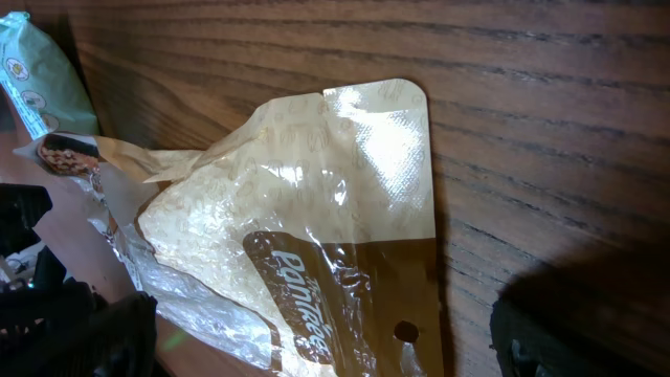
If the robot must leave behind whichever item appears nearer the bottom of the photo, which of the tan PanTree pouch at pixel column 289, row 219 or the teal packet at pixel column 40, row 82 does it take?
the teal packet

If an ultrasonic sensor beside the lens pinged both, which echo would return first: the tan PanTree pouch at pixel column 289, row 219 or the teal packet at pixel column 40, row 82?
the tan PanTree pouch

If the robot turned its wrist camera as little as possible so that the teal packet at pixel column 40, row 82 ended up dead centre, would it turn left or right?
left

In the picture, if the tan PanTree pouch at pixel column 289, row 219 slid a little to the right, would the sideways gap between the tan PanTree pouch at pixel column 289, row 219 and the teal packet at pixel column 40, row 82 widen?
yes

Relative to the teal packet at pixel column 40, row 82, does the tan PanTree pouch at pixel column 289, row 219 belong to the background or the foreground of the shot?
the foreground

